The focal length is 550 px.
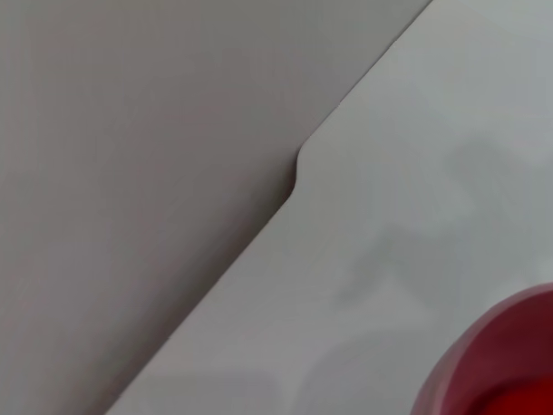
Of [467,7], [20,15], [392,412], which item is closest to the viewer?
[20,15]

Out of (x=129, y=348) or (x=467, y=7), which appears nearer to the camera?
(x=129, y=348)

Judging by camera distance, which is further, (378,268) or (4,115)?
(378,268)

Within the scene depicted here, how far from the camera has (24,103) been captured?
0.796 feet

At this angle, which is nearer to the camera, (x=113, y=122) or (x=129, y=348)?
(x=113, y=122)

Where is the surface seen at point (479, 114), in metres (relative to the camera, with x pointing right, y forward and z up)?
(0.174, 0.481, 0.080)

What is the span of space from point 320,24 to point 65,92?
8.89 inches

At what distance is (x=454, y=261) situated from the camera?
396 millimetres

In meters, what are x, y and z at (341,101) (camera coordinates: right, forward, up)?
(0.059, 0.508, 0.097)

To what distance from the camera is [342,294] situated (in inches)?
15.33

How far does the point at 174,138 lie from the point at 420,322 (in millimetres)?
201

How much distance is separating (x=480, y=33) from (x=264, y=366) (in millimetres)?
390

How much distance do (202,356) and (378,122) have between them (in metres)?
0.252

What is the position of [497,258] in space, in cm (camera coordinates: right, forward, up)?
(15.6, 39.4, -3.6)

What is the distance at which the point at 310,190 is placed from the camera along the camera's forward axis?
45.0cm

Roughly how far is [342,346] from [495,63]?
0.315m

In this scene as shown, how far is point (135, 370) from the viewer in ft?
1.348

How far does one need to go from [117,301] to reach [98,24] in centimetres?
17.9

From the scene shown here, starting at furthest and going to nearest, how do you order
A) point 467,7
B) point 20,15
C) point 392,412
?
point 467,7
point 392,412
point 20,15

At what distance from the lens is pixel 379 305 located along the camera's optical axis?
0.381 meters

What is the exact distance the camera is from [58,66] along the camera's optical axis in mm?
249

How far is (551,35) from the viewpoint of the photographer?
0.534 meters

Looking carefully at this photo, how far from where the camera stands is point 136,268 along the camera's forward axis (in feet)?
1.185
